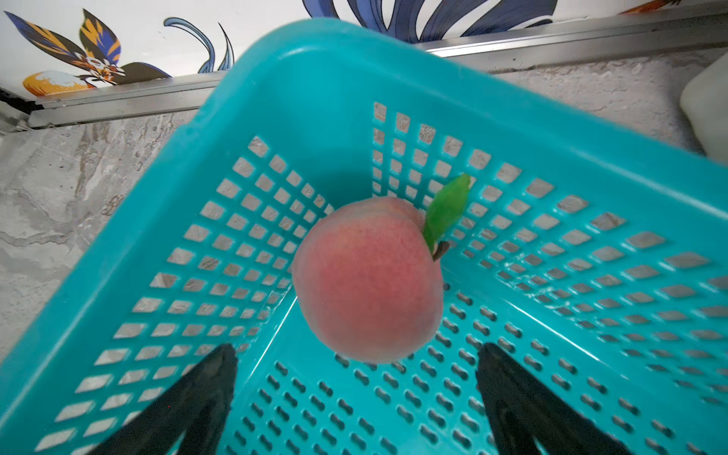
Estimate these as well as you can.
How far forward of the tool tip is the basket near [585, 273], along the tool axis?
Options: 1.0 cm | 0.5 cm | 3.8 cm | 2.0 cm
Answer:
2.0 cm
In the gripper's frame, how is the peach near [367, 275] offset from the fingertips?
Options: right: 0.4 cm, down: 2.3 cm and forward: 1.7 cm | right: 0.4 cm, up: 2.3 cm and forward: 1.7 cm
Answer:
right: 0.4 cm, up: 2.3 cm and forward: 1.7 cm
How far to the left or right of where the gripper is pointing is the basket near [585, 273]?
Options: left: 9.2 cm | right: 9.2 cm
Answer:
right: 9.2 cm
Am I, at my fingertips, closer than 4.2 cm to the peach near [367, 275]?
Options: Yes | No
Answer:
Yes
